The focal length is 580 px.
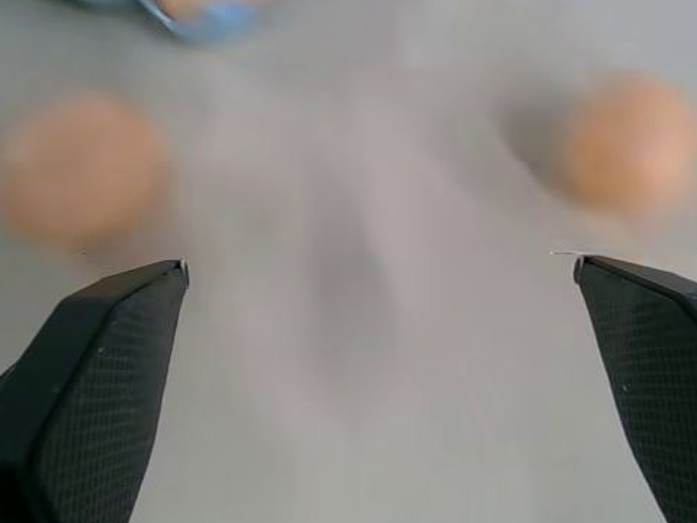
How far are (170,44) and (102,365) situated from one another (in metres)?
0.17

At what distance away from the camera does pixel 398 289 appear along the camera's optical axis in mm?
175

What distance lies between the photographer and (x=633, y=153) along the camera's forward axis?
0.533 feet

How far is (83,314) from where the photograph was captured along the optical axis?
0.238ft

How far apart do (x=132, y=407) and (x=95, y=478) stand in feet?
0.04

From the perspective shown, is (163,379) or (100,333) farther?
(163,379)

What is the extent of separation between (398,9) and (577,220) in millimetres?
104

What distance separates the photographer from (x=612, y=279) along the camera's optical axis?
93 millimetres

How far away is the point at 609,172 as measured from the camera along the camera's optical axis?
16.8cm

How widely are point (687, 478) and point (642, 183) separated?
11.5 centimetres

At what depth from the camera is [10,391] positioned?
62 millimetres

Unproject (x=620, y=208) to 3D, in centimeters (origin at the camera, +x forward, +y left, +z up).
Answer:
(17.5, -8.4, 1.6)

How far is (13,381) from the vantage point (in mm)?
64

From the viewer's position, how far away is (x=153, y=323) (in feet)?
0.29

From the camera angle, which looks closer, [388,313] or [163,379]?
[163,379]

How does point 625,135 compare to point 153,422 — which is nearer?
point 153,422

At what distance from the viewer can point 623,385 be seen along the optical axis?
0.09 meters

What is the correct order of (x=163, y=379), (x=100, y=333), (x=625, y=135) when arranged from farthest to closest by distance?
1. (x=625, y=135)
2. (x=163, y=379)
3. (x=100, y=333)

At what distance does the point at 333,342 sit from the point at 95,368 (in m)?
0.10

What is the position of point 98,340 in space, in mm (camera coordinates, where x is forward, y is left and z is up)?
(68, 30, -9)

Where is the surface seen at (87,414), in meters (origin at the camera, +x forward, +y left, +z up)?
(0.066, 0.029, -0.017)

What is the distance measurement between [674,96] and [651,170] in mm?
26

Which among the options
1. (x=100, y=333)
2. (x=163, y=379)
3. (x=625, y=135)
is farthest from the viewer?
(x=625, y=135)
